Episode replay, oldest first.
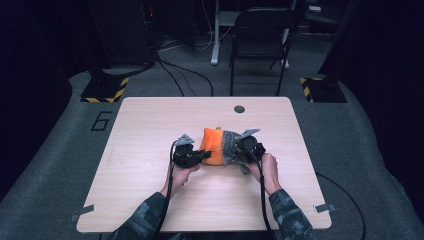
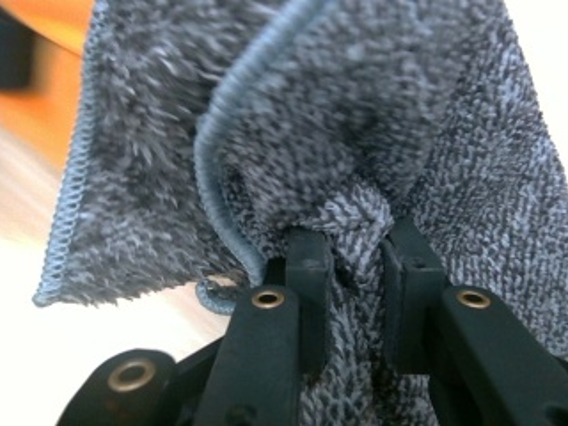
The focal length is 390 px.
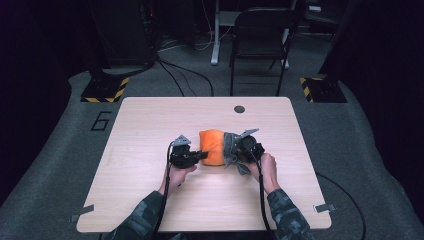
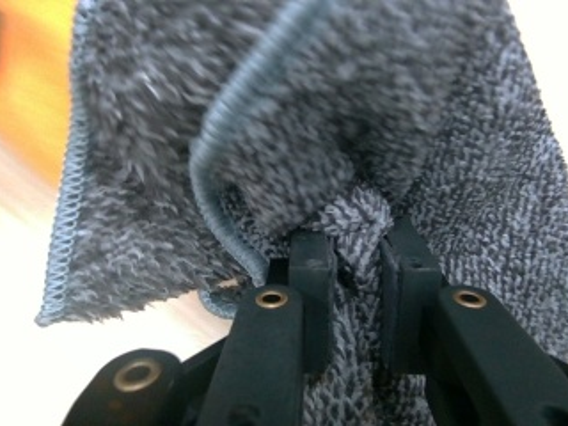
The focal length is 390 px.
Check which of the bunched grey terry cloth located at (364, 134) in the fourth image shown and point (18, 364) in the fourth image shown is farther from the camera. point (18, 364) in the fourth image shown
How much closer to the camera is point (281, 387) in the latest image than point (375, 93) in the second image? 0.029 meters
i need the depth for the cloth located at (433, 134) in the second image 0.089 meters
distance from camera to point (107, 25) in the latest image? 0.078 meters
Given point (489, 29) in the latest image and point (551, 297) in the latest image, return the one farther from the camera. point (551, 297) in the latest image
